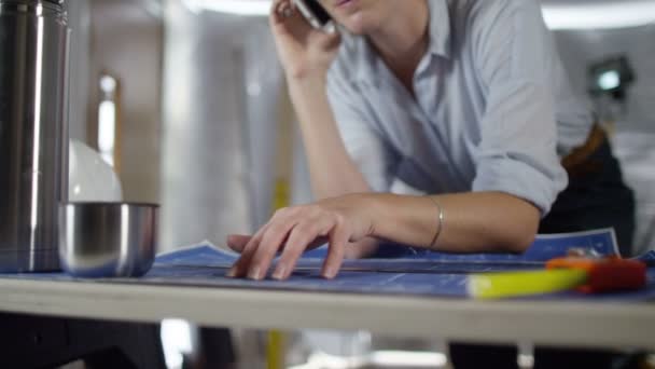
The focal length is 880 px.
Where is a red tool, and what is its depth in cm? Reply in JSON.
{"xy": [604, 272], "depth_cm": 78.7}
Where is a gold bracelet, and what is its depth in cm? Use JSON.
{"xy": [440, 221], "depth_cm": 110.8}
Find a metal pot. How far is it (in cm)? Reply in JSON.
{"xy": [108, 238], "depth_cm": 86.9}
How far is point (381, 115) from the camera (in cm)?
151.9
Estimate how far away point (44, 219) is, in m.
0.99
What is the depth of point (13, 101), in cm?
98.2
